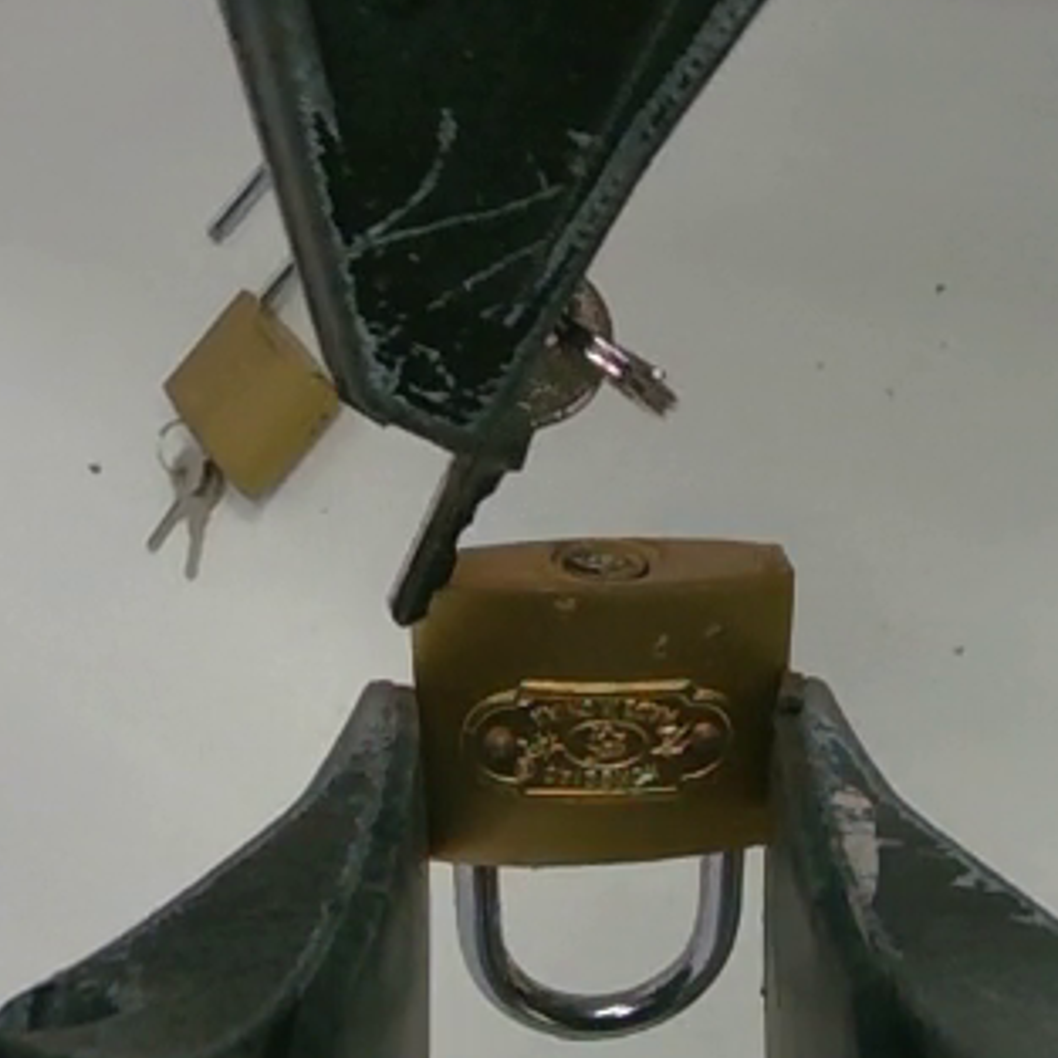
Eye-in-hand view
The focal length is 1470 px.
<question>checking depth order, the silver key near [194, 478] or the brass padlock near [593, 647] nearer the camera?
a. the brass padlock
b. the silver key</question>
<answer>a</answer>
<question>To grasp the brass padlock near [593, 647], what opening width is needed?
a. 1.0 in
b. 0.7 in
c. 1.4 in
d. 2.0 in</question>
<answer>c</answer>
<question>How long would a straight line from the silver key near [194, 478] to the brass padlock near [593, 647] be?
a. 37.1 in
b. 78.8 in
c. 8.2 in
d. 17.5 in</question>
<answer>d</answer>
